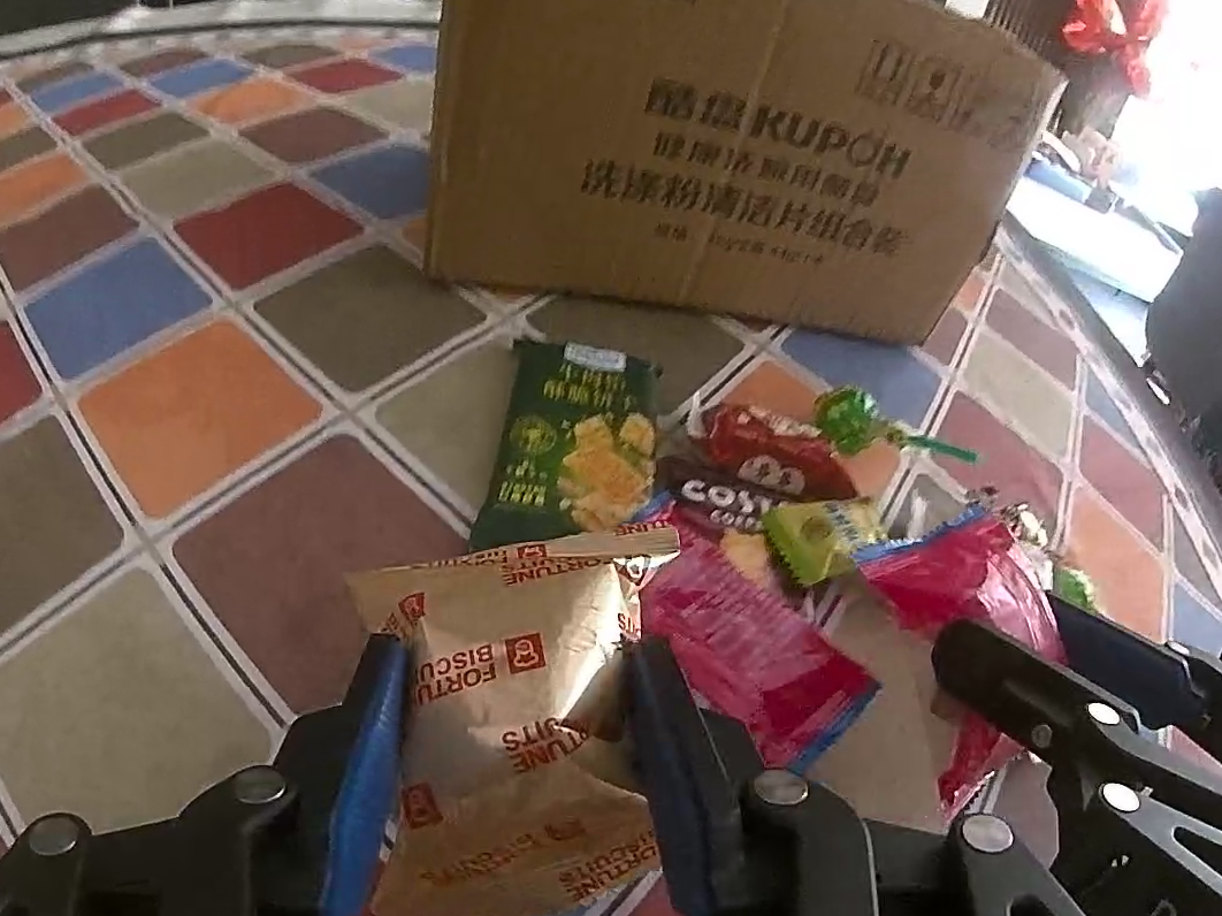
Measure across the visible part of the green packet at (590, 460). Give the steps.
True size ≈ 4.5 cm
Endpoints: (502, 440), (652, 475)
Size in pixels = sqrt((652 - 502)^2 + (475 - 440)^2) = 154 px
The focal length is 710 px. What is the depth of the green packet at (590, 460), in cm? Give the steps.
Distance from the camera = focal length * true size / size in pixels = 710 * 4.5 / 154 = 20.7 cm
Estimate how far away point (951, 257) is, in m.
0.24
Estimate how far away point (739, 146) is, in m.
0.21
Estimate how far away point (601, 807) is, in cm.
10.0
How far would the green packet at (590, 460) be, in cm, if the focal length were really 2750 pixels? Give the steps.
Distance from the camera = focal length * true size / size in pixels = 2750 * 4.5 / 154 = 80.4 cm
